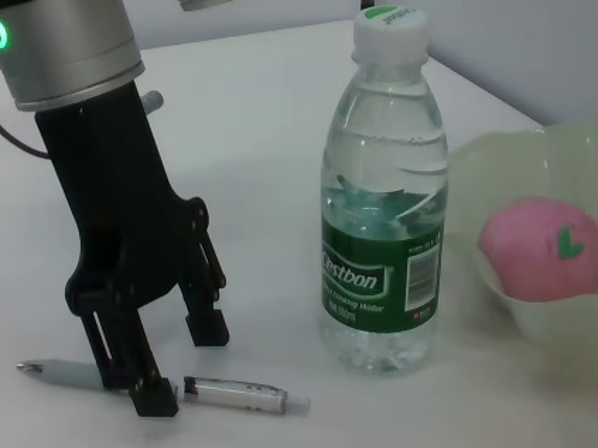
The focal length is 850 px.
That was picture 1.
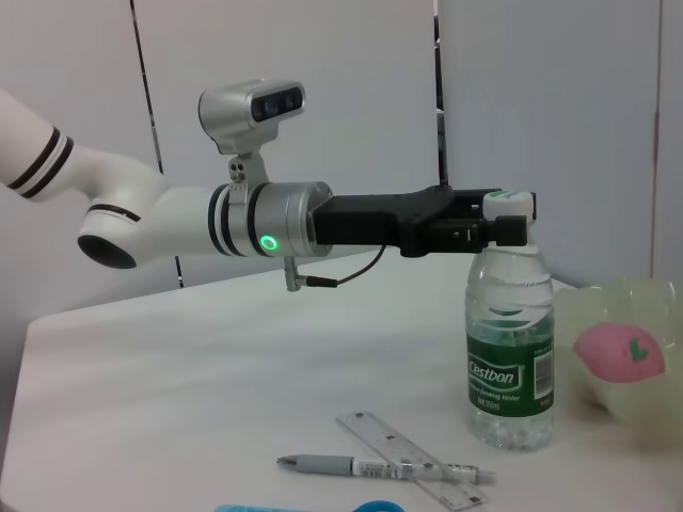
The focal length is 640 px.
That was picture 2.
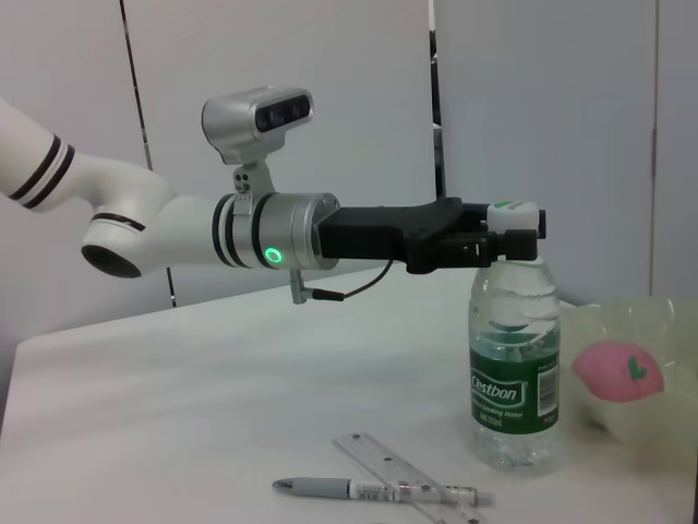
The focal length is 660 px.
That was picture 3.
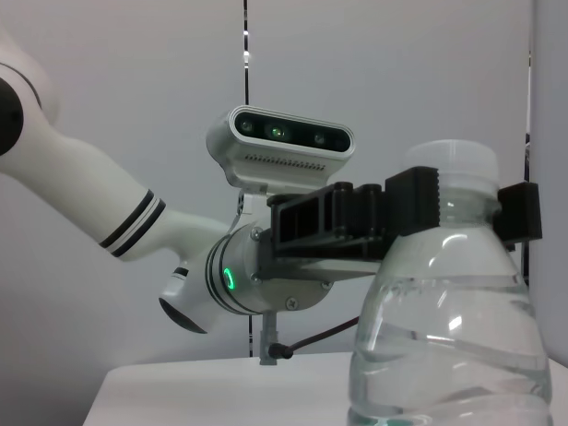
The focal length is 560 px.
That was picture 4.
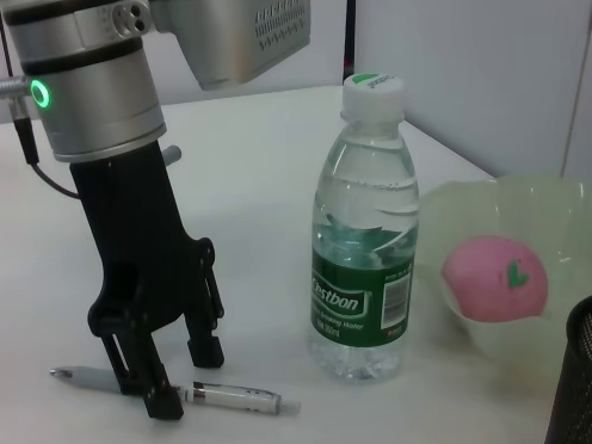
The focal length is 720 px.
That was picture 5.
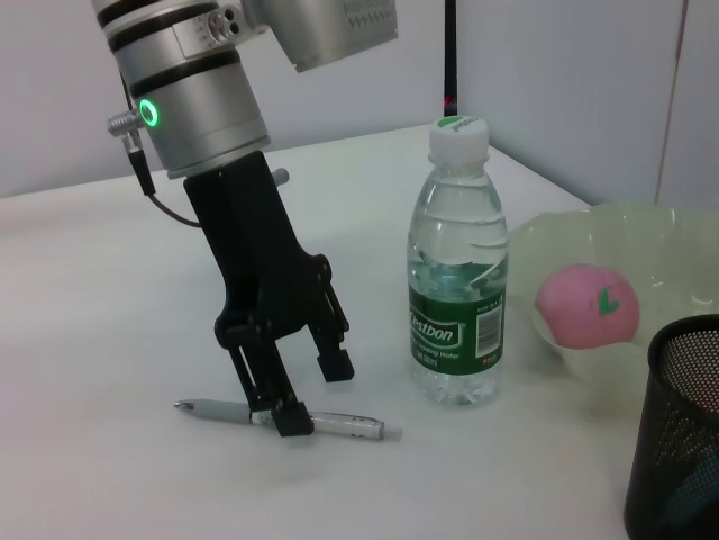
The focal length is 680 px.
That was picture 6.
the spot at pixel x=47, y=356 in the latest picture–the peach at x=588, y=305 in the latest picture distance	0.390 m.
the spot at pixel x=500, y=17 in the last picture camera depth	0.785 m.
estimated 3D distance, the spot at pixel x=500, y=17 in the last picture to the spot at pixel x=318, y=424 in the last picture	0.563 m.
